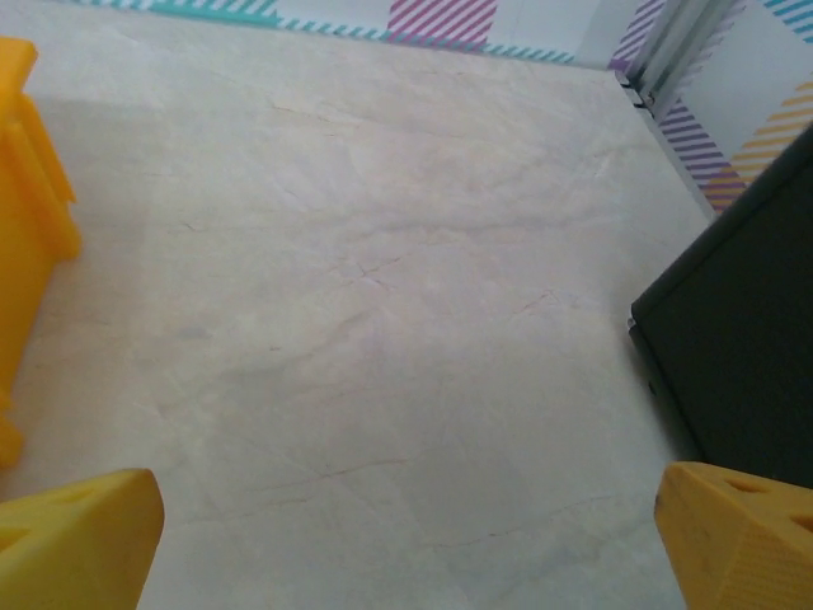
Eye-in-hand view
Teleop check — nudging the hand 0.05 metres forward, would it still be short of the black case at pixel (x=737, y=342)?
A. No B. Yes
B
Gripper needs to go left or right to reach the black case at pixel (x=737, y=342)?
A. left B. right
B
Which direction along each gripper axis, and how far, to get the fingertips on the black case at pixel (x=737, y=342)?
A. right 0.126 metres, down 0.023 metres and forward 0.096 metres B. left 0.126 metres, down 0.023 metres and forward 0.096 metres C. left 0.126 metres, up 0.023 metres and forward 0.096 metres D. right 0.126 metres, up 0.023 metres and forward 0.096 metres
A
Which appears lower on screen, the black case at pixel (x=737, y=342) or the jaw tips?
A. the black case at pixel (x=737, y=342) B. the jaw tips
B
